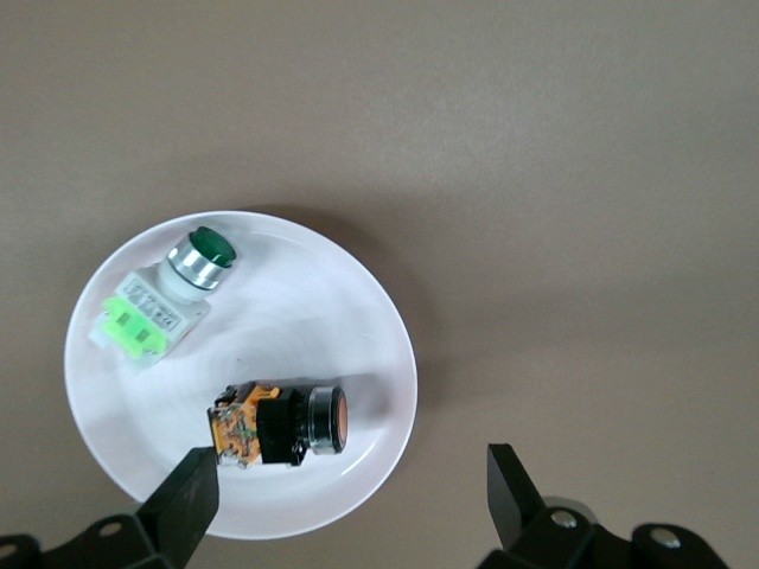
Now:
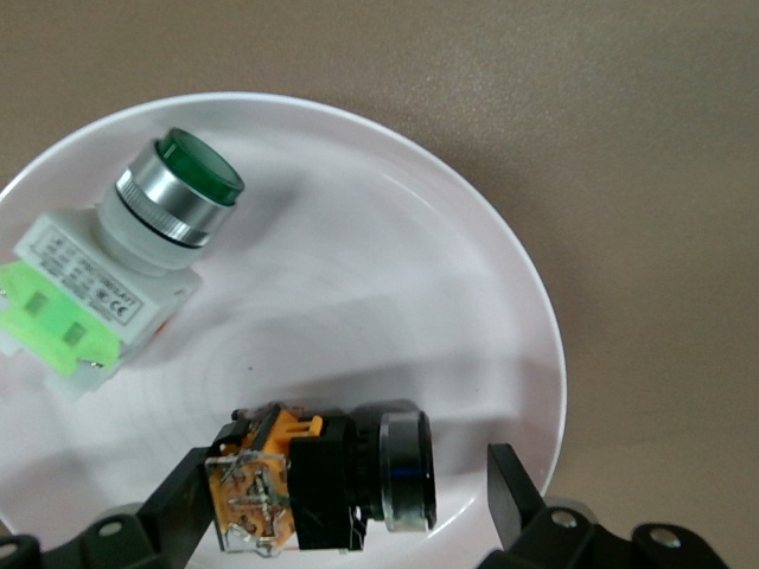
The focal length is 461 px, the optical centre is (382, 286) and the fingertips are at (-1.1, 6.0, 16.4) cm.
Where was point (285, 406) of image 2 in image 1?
[258, 383]
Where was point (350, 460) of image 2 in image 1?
[292, 411]
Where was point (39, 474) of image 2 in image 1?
[108, 421]
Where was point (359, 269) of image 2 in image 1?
[304, 302]
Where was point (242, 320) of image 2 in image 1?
[234, 331]
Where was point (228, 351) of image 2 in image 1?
[225, 349]
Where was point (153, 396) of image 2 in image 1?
[179, 376]
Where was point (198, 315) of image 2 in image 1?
[209, 327]
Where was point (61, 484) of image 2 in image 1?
[120, 428]
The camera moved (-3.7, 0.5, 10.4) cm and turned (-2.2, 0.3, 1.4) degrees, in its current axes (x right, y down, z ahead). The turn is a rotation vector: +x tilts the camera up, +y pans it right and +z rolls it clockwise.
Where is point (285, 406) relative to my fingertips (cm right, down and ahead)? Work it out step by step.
Same point in image 1: (258, 383)
Lens distortion: small
Corrected for the turn = (258, 383) rotated by (2.2, -0.3, -1.4) degrees = (259, 368)
Parallax in y = 368 - 406 = -38 px
Pixels from centre = 368 - 286 = 82 px
Depth = (focal length * move down - pixels from centre * move ahead) / parallax = (461 * 0.5 - 82 * 10.4) / (-38) = (230.5 - 852.8) / (-38) = -622.3 / (-38) = 16.4 cm
Right of the camera = (x - centre x) * depth / focal length = (285 - 382) * 16.4 / 461 = -3.5 cm
Down from the camera = (y - centre y) * depth / focal length = (406 - 286) * 16.4 / 461 = 4.3 cm
From the fingertips = (right, down, depth) - fingertips = (-3.5, 4.3, 16.4) - (-1.1, 6.0, 16.4) = (-2.4, -1.7, 0.0) cm
Between the fingers? maybe
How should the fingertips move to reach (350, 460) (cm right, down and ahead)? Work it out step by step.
Same point in image 1: (292, 411)
Lens distortion: small
Corrected for the turn = (292, 411) rotated by (2.2, -0.3, -1.4) degrees = (293, 394)
Parallax in y = 394 - 460 = -66 px
Pixels from centre = 394 - 286 = 108 px
Depth = (focal length * move down - pixels from centre * move ahead) / parallax = (461 * 0.5 - 108 * 10.4) / (-66) = (230.5 - 1123.2) / (-66) = -892.7 / (-66) = 13.5 cm
Right of the camera = (x - centre x) * depth / focal length = (350 - 382) * 13.5 / 461 = -0.9 cm
Down from the camera = (y - centre y) * depth / focal length = (460 - 286) * 13.5 / 461 = 5.1 cm
From the fingertips = (right, down, depth) - fingertips = (-0.9, 5.1, 13.5) - (-1.1, 6.0, 16.4) = (0.2, -0.9, -2.9) cm
Between the fingers? maybe
